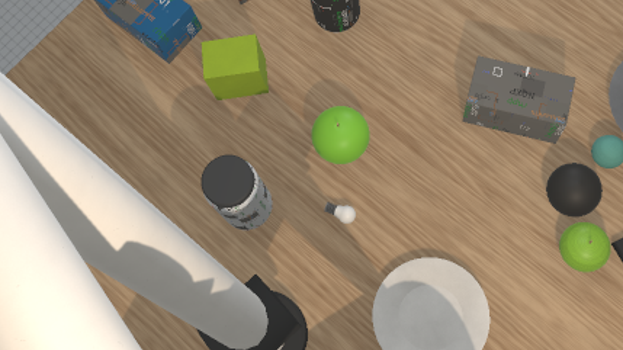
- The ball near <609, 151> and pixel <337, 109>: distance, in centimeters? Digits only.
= 34.3
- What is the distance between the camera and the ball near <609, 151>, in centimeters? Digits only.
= 96.9
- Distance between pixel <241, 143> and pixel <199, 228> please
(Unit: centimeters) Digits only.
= 12.7
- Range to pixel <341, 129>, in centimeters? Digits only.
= 98.7
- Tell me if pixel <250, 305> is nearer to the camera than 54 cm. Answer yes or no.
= No
